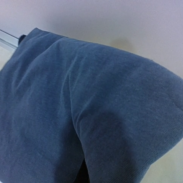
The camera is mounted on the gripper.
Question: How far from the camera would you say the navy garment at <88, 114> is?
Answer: I'd say 0.087 m.

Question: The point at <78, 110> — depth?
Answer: Maybe 0.092 m.

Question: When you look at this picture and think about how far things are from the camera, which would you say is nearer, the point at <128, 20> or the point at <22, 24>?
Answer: The closer one is the point at <128, 20>.

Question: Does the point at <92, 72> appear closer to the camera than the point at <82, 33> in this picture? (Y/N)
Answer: Y

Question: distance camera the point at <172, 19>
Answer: The point at <172, 19> sits about 0.117 m away.

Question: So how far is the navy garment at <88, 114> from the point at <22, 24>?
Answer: 0.250 m

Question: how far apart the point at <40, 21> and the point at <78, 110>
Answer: Looks like 0.197 m.

